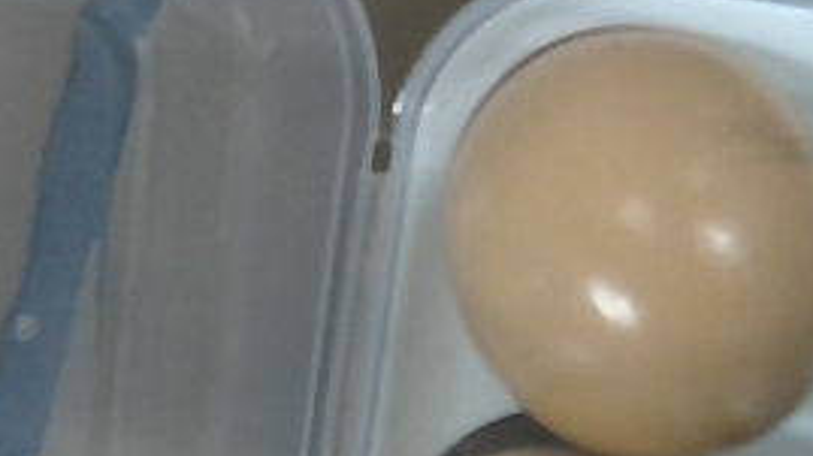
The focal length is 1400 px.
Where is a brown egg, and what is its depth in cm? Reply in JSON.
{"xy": [654, 249], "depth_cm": 12.5}
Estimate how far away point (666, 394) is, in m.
0.127
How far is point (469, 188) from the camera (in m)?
0.139
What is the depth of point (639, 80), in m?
0.133
